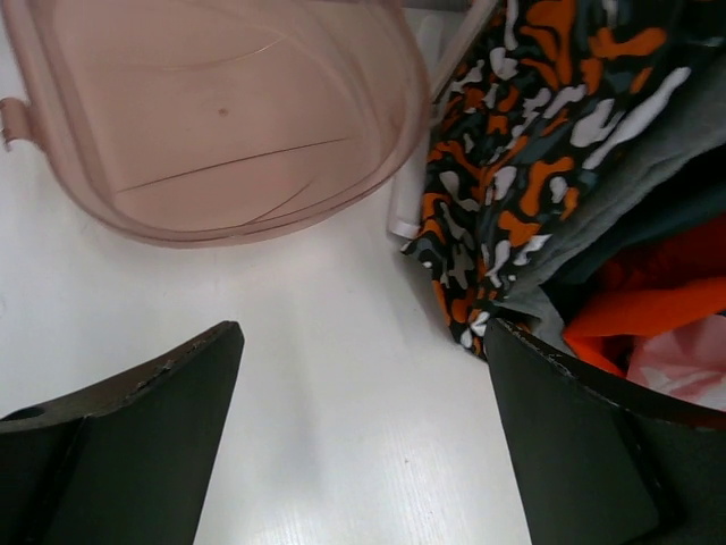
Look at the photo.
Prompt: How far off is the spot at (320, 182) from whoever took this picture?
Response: Approximately 0.467 m

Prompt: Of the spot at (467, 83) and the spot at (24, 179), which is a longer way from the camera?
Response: The spot at (467, 83)

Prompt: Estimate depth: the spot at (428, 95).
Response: Approximately 0.435 m

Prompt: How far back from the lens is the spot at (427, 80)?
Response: Approximately 0.440 m

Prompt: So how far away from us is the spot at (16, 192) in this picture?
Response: Approximately 0.393 m

